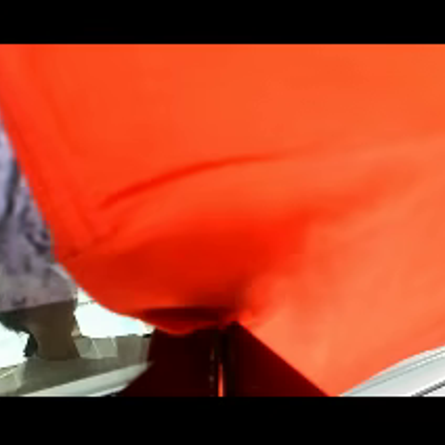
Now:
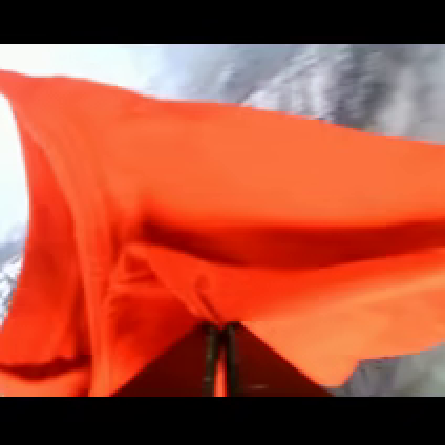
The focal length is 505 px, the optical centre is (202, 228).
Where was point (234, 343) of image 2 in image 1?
on the gripper
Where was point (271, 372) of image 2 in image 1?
on the gripper
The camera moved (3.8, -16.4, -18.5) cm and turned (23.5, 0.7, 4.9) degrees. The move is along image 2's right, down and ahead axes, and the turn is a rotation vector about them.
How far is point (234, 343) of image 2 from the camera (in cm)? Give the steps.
Match in image 1: it moves with the camera, so can't triangulate
Depth by eye ≈ 13.8 cm
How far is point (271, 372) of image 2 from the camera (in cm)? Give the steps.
Match in image 1: it moves with the camera, so can't triangulate
Depth by eye ≈ 11.5 cm
